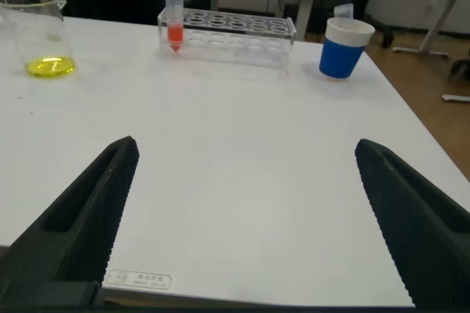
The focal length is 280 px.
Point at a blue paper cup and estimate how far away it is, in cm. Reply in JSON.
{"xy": [348, 33], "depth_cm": 44.7}
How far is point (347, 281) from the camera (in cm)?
23.8
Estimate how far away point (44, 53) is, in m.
0.419
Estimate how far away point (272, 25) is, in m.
0.510
